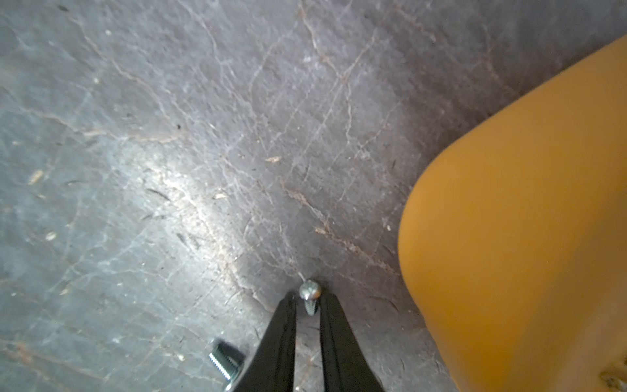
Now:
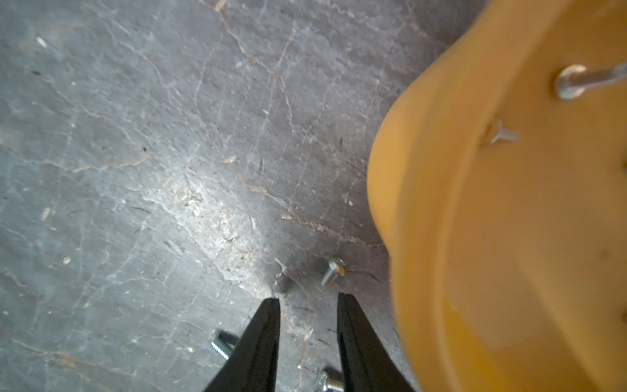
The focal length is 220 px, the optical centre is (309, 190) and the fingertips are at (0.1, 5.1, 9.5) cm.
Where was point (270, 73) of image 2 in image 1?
[339, 77]
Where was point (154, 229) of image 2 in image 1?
[169, 218]
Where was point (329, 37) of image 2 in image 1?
[407, 55]
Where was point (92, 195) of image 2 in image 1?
[102, 166]
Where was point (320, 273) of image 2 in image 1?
[342, 295]
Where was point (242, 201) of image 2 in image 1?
[276, 205]
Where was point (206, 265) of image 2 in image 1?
[220, 267]
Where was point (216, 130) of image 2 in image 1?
[266, 123]
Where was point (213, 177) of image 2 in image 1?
[251, 173]
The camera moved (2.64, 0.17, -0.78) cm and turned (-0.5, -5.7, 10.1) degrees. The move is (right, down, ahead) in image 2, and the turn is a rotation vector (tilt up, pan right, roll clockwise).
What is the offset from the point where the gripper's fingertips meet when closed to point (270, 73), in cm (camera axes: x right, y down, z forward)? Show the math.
Match in image 1: (339, 77)
Lens distortion: small
With the camera's turn undone = (339, 77) rotated by (0.5, 5.7, -10.1) degrees = (341, 67)
Shift in x = 341 - 270 = 71 px
Pixels from centre = 341 - 309 = 32 px
Depth = (focal length * move right - pixels from centre * move ahead) / shift = (220 * 2.64 - 32 * (-0.78)) / 71 = (580.8 - (-24.96)) / 71 = 605.76 / 71 = 8.5 cm
Right of the camera: about -1.5 cm
Down from the camera: about -4.2 cm
Offset = (right, down, depth) - fingertips = (-1.5, -4.2, 8.5) - (0.1, 5.1, 9.5) = (-1.6, -9.3, -1.0) cm
Is that point where the fingertips would close? no
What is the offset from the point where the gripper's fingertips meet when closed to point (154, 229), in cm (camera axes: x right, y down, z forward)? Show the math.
Match in image 1: (169, 218)
Lens distortion: small
With the camera's turn undone = (169, 218) rotated by (0.5, 5.7, -10.1) degrees = (204, 236)
Shift in x = 204 - 154 = 50 px
Pixels from centre = 204 - 309 = -105 px
Depth = (focal length * move right - pixels from centre * move ahead) / shift = (220 * 2.64 - (-105) * (-0.78)) / 50 = (580.8 - 81.9) / 50 = 498.9 / 50 = 10.0 cm
Right of the camera = (x - centre x) * depth / focal length = (154 - 309) * 10.0 / 220 = -7.0 cm
Down from the camera = (y - centre y) * depth / focal length = (229 - 190) * 10.0 / 220 = 1.8 cm
Offset = (right, down, depth) - fingertips = (-7.0, 1.8, 10.0) - (0.1, 5.1, 9.5) = (-7.1, -3.3, 0.5) cm
Is that point where the fingertips would close? no
